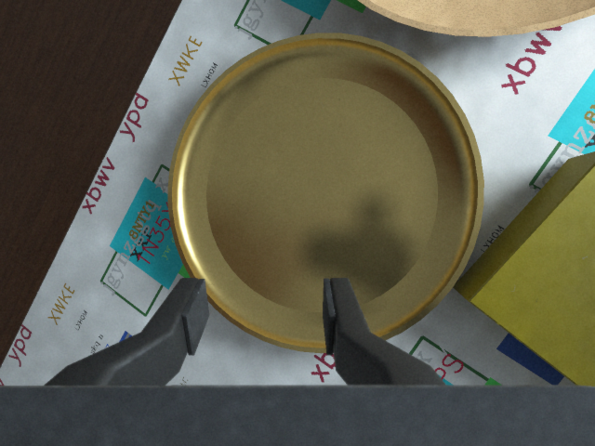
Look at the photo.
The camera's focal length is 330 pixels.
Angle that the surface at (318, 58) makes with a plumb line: 64°
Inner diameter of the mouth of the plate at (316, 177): 19.4 centimeters
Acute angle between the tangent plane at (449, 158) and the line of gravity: 68°
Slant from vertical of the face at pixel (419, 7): 56°
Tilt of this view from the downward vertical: 13°
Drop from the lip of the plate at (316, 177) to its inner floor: 1.4 centimeters
